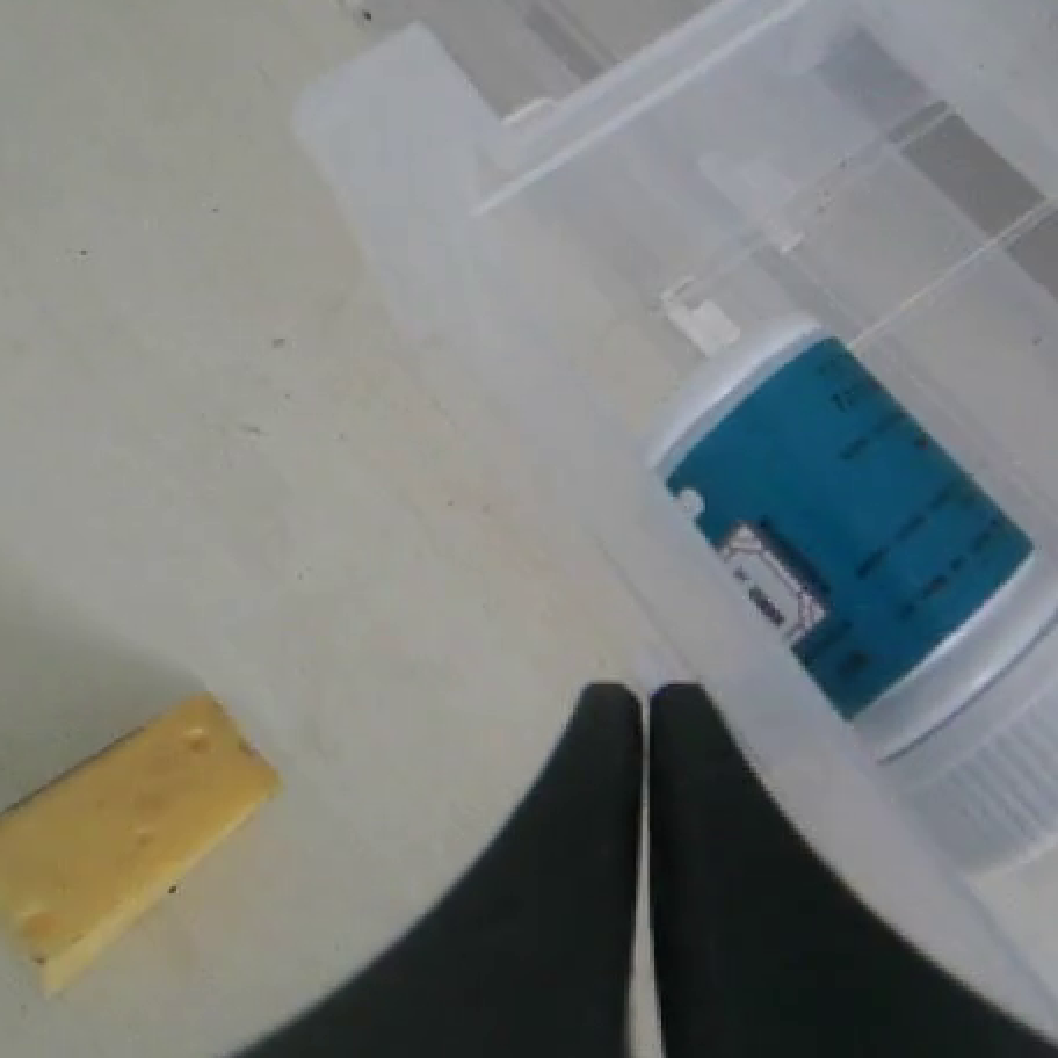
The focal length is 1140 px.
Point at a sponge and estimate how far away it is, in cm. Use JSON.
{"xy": [100, 831], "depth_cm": 26.9}
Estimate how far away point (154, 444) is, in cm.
33.5
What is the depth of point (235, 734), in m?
0.307
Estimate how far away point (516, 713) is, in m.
0.320
